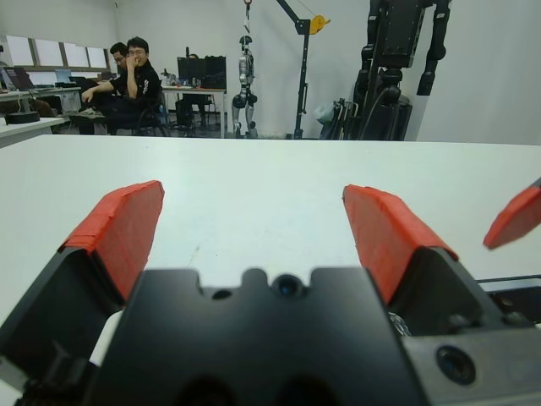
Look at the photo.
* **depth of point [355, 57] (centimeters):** 259.4
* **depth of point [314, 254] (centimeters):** 23.6
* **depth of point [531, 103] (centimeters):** 205.4
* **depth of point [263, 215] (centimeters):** 30.5
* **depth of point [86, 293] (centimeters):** 7.4
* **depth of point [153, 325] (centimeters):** 4.8
